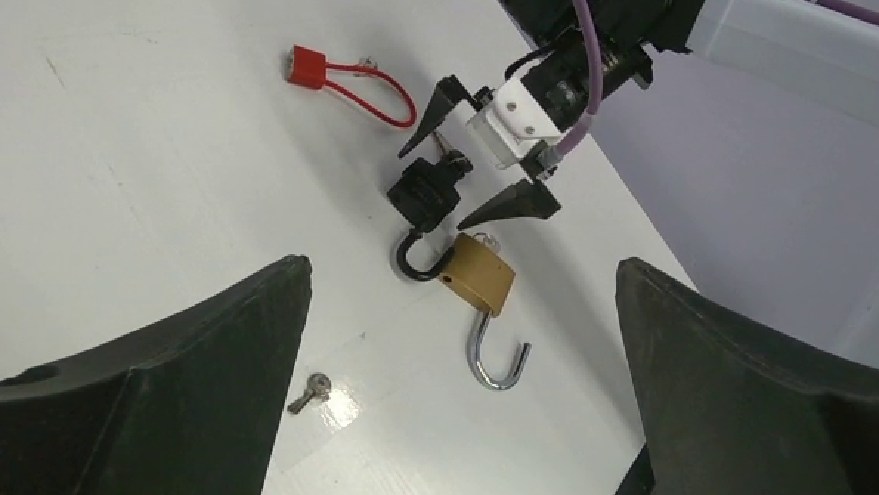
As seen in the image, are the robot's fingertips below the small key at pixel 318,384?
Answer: no
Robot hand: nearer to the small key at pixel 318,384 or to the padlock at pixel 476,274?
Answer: the small key
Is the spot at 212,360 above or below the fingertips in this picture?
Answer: below
